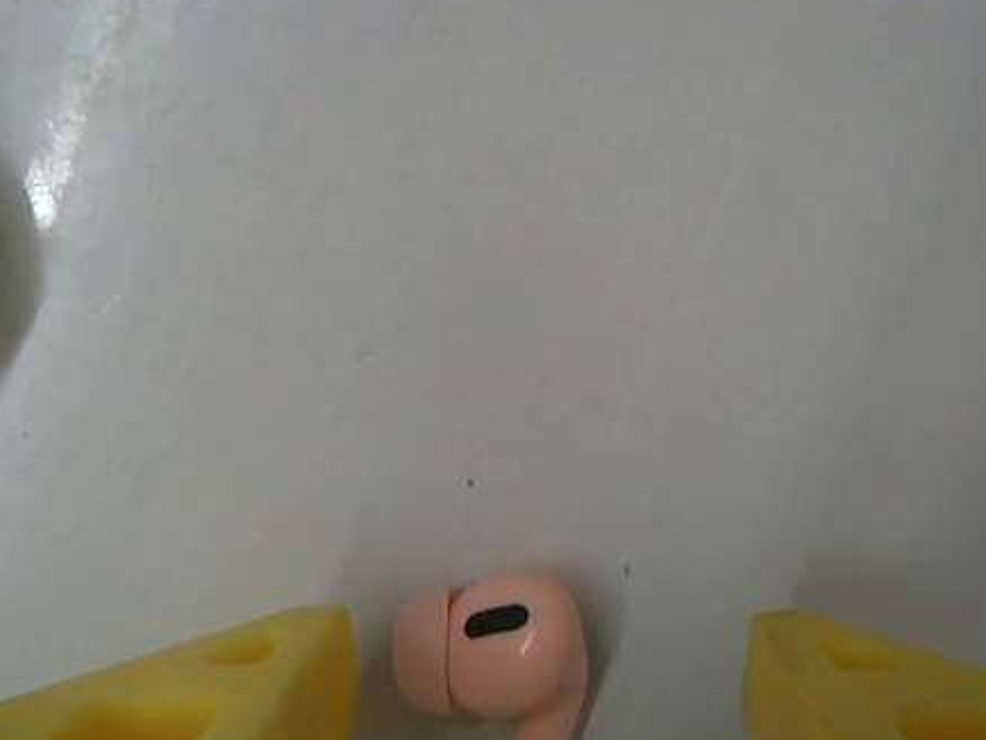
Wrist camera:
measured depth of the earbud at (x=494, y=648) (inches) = 3.8
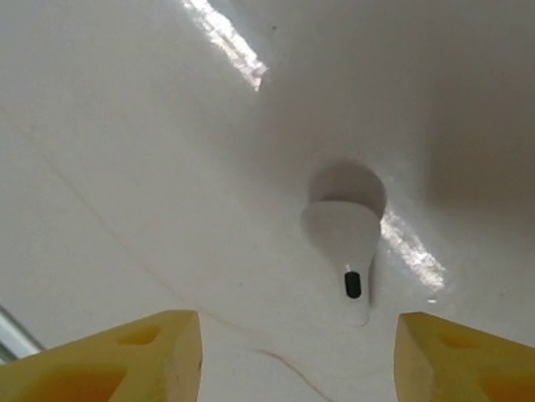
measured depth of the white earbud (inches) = 4.6
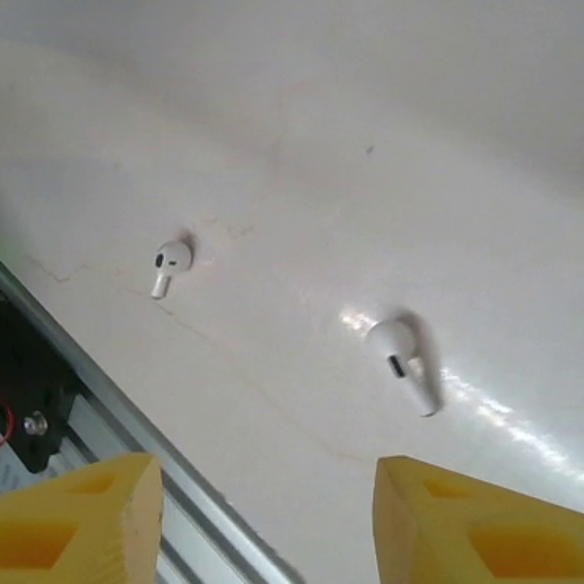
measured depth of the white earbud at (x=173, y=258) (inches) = 10.3
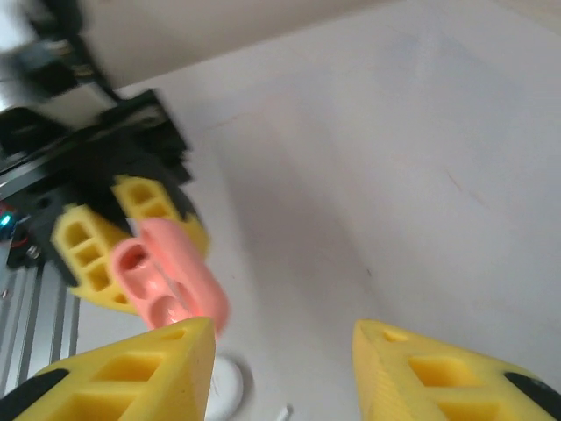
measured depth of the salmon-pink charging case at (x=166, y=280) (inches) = 6.1
